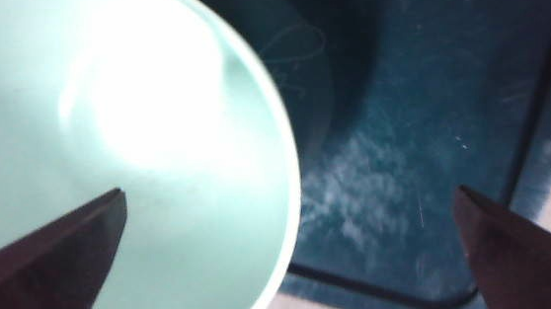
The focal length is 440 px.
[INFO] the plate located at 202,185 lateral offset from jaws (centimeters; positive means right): -3
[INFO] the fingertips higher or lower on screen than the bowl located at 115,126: lower
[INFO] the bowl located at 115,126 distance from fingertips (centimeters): 9
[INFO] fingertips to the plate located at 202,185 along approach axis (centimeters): 5
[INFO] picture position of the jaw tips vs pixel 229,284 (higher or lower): higher
